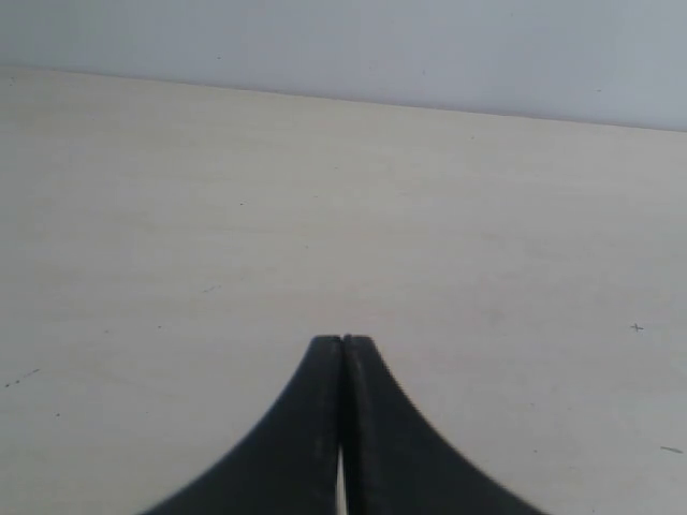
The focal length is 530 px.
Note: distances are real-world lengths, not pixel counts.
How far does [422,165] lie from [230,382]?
1.083 feet

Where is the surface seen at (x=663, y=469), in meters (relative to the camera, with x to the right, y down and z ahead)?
(0.185, 0.135, 0.305)

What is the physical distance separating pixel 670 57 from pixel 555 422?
59.8 centimetres

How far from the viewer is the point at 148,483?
0.260m

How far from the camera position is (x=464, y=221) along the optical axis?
48.1 cm

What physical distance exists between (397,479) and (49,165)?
483mm

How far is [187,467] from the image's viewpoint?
0.269 m

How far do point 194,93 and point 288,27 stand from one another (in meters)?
0.135

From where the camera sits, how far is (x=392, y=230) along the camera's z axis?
0.455m

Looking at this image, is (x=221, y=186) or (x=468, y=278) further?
(x=221, y=186)

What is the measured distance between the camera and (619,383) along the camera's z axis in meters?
0.352

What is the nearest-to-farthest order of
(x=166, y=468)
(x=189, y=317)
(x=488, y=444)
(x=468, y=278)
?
(x=166, y=468) < (x=488, y=444) < (x=189, y=317) < (x=468, y=278)

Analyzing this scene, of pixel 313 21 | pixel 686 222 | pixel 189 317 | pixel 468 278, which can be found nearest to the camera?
pixel 189 317

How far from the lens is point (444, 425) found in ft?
1.010

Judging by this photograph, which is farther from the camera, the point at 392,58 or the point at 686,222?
the point at 392,58

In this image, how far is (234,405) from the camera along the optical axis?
30.0cm

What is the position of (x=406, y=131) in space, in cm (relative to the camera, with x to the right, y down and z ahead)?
(7.6, -12.0, 62.1)

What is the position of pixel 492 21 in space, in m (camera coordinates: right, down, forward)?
(0.184, -0.260, 0.653)

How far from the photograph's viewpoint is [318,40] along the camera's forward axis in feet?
2.103

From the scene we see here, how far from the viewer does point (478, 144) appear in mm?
621

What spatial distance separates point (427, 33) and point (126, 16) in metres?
0.352

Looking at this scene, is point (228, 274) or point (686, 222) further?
point (686, 222)

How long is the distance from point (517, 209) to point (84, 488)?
416 millimetres
